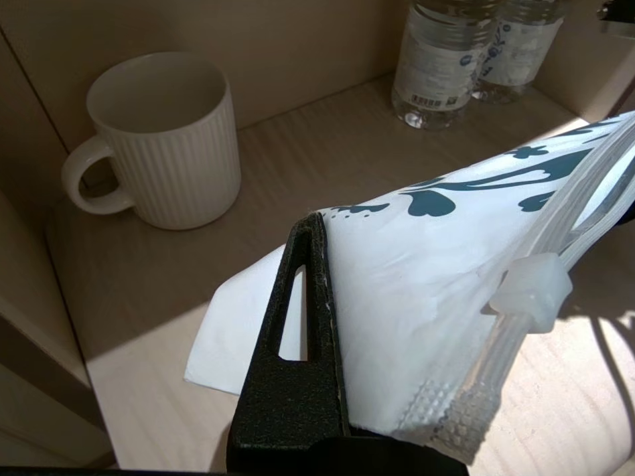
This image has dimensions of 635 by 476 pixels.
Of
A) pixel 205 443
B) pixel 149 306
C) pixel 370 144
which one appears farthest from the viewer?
pixel 370 144

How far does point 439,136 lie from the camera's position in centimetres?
40.5

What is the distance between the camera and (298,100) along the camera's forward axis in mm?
415

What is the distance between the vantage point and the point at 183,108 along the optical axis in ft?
1.05

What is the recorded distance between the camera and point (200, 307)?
28.9 centimetres

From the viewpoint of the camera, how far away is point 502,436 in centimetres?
25.2

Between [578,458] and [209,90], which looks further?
[209,90]

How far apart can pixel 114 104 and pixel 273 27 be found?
0.14 meters

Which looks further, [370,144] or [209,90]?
[370,144]

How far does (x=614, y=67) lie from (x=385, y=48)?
195 millimetres

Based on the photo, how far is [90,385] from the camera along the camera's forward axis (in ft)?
0.84

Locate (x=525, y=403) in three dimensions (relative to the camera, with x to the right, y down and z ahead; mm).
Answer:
(123, 98, 264)

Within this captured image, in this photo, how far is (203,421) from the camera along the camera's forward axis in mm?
246

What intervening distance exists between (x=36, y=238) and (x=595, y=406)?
386 mm

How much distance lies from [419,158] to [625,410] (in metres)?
0.23

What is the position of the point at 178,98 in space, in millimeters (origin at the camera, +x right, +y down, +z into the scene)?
(-102, -103, 314)

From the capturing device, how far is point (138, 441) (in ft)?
0.78

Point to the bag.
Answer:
(427, 285)
